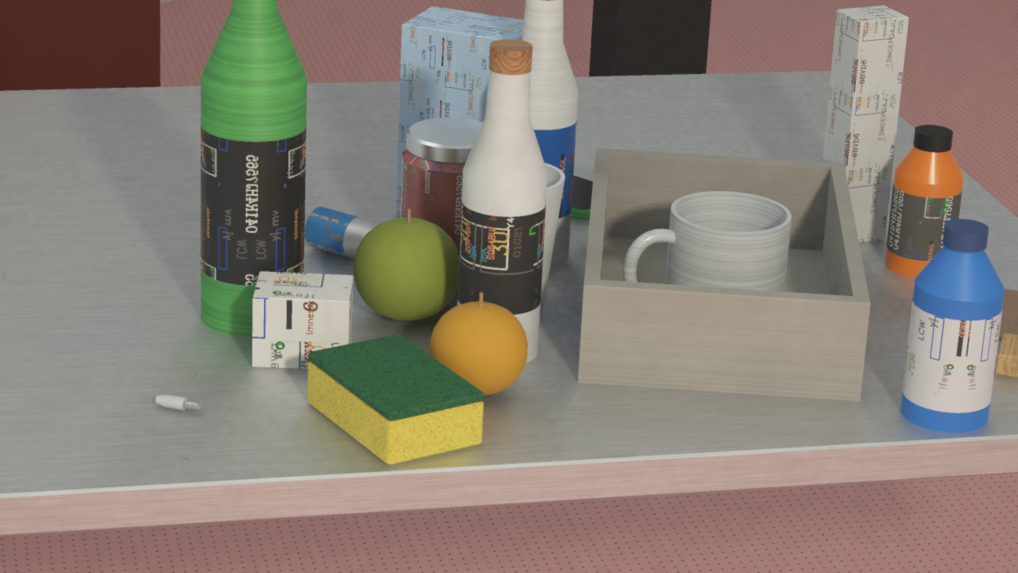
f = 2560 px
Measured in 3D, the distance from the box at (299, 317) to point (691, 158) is 0.41 metres.
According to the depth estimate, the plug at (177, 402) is 1.74 metres from the camera.
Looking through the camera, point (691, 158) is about 2.06 metres away.
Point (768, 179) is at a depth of 2.06 metres.
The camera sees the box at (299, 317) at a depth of 1.80 metres.
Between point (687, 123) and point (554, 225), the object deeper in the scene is point (687, 123).
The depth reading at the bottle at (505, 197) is 1.79 metres.
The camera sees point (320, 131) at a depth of 2.31 metres.
